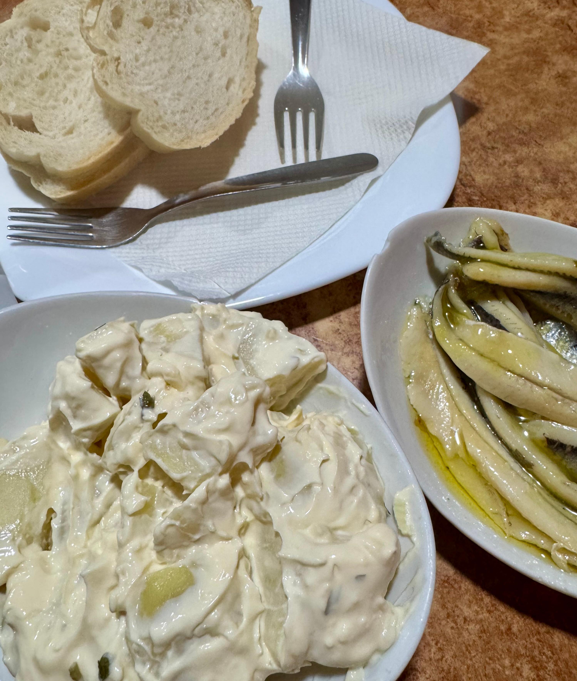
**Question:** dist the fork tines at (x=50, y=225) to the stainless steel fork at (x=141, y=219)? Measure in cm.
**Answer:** approximately 4.4 cm

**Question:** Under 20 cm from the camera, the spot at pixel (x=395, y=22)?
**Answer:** no

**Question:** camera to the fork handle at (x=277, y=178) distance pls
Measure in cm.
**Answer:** approximately 38.3 cm

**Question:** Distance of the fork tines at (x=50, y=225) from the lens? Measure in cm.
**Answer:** approximately 37.3 cm

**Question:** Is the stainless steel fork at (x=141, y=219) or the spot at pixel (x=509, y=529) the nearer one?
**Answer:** the spot at pixel (x=509, y=529)

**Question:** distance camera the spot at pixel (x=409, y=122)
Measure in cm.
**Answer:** approximately 39.8 cm

